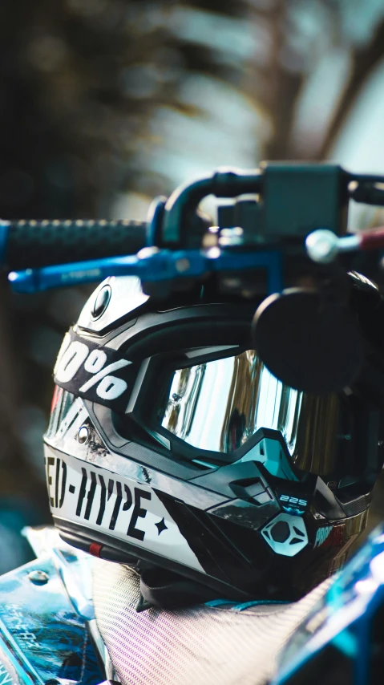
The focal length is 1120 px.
The estimated width of the black and white helmet at (199,452) is 9.7 inches.
